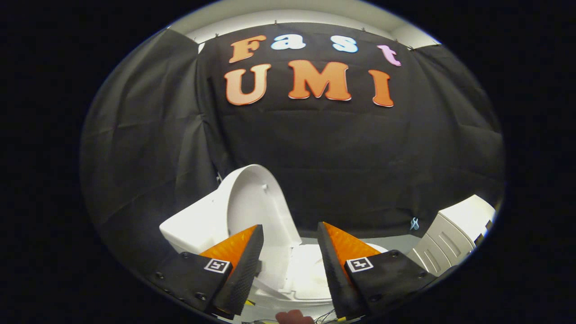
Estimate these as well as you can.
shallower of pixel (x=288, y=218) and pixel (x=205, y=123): pixel (x=288, y=218)
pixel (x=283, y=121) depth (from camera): 913 mm
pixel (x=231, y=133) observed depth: 975 mm
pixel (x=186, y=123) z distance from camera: 809 mm
